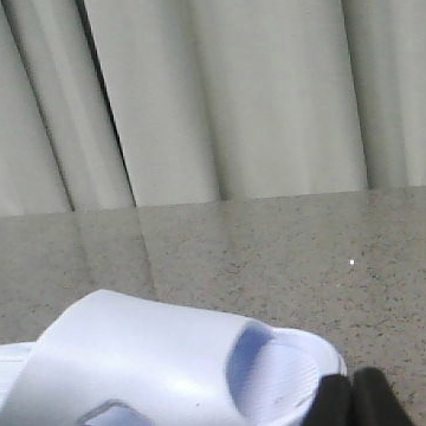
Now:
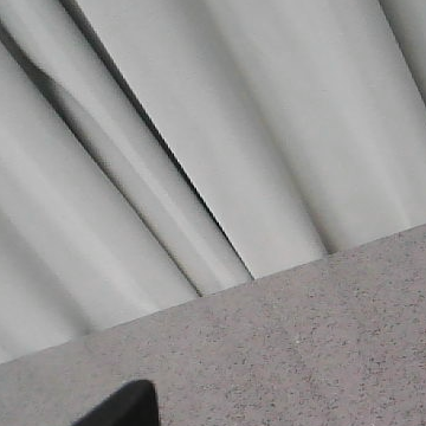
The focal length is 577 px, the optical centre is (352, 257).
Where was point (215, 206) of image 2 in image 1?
[121, 114]
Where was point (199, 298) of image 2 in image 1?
[71, 212]
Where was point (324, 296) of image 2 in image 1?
[204, 224]
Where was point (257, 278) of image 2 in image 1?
[140, 206]
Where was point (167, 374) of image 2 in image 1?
[7, 255]
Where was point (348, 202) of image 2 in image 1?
[256, 157]
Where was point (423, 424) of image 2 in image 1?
[264, 306]
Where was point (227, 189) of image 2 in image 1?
[139, 100]
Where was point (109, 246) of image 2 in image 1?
out of view
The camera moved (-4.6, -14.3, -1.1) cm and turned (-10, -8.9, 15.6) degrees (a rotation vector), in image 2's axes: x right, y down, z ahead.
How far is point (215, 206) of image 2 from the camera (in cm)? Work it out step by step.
Match in image 1: (121, 114)
Lens distortion: small
Corrected for the turn = (121, 114) rotated by (10, 8.9, -15.6) degrees = (167, 70)
Parallax in y = 70 - 206 = -136 px
Pixels from centre = 70 - 257 = -187 px
Depth = (focal length * move down - pixels from centre * move ahead) / parallax = (577 * (-14.3) - (-187) * (-1.1)) / (-136) = (-8251.1 - 205.7) / (-136) = -8456.8 / (-136) = 62.2 cm
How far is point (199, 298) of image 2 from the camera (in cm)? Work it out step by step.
Match in image 1: (71, 212)
Lens distortion: small
Corrected for the turn = (71, 212) rotated by (10, 8.9, -15.6) degrees = (155, 178)
Parallax in y = 178 - 298 = -120 px
Pixels from centre = 178 - 257 = -79 px
Depth = (focal length * move down - pixels from centre * move ahead) / parallax = (577 * (-14.3) - (-79) * (-1.1)) / (-120) = (-8251.1 - 86.9) / (-120) = -8338 / (-120) = 69.5 cm
